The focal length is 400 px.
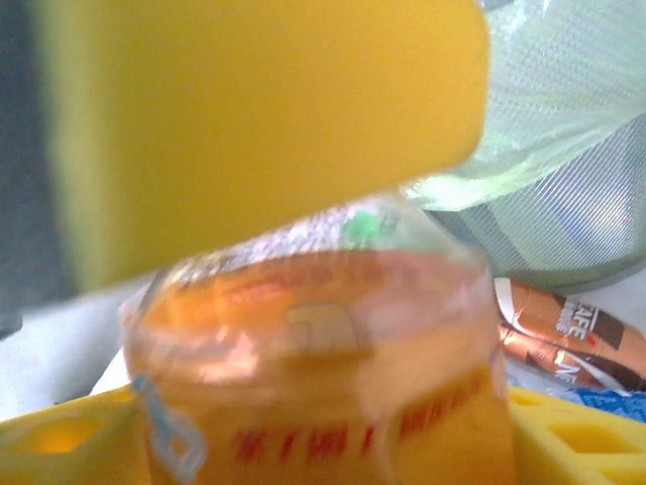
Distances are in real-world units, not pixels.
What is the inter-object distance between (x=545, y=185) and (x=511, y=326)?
0.375ft

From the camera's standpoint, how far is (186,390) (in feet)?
0.201

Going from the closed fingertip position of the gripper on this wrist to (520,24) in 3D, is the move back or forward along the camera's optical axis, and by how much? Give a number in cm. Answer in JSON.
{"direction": "forward", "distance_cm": 5.4}

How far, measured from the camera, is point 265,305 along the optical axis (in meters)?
0.062

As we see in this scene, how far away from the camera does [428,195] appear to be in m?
0.244

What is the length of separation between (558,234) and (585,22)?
15.7cm

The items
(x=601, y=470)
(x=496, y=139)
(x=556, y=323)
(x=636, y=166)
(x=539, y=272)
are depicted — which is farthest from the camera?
(x=539, y=272)

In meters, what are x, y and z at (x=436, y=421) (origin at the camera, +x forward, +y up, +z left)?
(0.062, -0.028, -0.018)

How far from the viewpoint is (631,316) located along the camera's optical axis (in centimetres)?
30.6

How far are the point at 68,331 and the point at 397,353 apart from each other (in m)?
0.735

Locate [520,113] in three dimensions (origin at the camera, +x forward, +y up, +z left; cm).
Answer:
(18.3, 6.1, -9.2)

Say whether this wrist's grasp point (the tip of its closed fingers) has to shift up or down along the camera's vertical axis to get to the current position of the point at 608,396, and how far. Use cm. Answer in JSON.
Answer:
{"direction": "down", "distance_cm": 5.6}

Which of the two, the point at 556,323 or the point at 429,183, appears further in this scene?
the point at 556,323

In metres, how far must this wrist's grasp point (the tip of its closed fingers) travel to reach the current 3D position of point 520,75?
0.155

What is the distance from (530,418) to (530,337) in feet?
0.800

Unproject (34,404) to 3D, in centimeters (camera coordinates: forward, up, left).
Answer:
(62.7, -25.3, 45.9)

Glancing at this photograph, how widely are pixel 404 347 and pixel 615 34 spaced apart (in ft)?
0.544

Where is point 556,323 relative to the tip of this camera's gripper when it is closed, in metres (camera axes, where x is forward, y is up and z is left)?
(0.184, -0.019, -0.164)

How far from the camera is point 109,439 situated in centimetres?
6.4

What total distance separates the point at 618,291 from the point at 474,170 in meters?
0.207

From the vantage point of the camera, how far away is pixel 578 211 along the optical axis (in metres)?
0.249

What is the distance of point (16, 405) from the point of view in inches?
23.98

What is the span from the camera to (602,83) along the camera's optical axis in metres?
0.170

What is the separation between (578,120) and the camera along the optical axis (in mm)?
185

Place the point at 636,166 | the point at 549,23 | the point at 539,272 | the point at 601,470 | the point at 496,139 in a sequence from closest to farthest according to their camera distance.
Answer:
the point at 601,470, the point at 549,23, the point at 496,139, the point at 636,166, the point at 539,272

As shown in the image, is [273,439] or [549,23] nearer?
[273,439]
